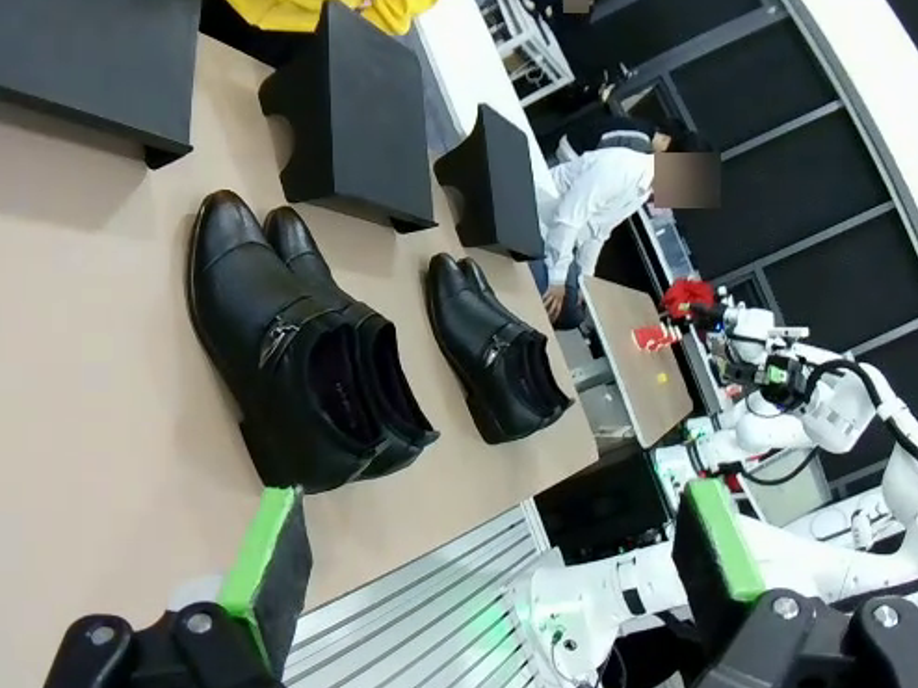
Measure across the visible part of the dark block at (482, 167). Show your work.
True size ≈ 22.1 cm
Endpoints: (476, 120), (495, 251)
Size in the image = √((495 − 476)² + (251 − 120)²) = 132 px
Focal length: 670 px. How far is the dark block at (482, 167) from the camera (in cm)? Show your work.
Depth = focal length × true size ÷ size in the image = 670 × 22.1 ÷ 132 = 112.2 cm
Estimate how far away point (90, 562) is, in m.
0.341
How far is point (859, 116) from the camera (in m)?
4.069
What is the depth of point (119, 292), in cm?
44.5
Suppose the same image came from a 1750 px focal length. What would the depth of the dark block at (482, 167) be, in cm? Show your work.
Depth = focal length × true size ÷ size in the image = 1750 × 22.1 ÷ 132 = 293.0 cm
